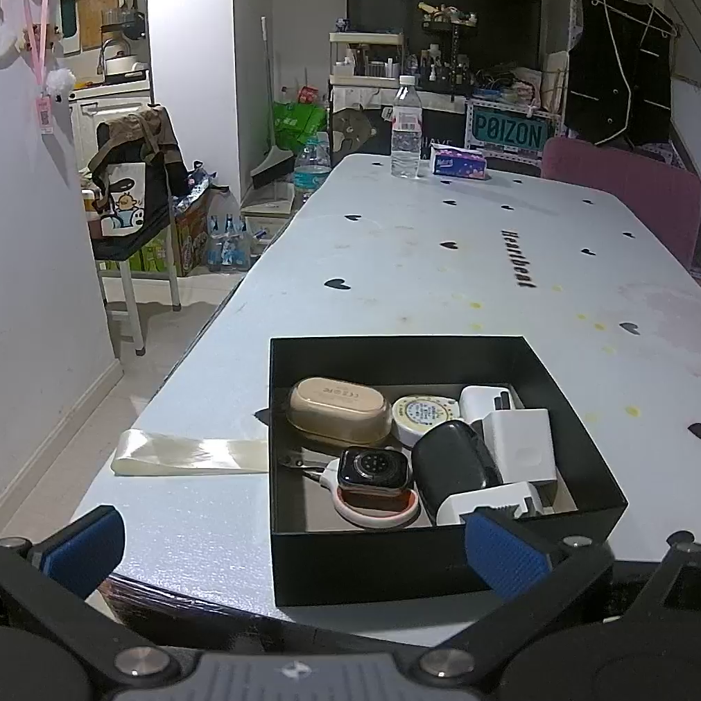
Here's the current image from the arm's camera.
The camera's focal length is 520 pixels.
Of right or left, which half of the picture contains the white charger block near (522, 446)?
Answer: right
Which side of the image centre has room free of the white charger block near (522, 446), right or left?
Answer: left
